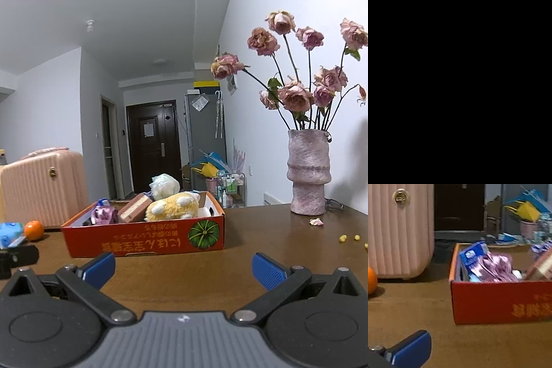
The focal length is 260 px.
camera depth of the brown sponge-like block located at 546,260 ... 37cm
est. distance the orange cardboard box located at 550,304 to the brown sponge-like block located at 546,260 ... 7cm
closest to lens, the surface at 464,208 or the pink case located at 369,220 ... the pink case located at 369,220
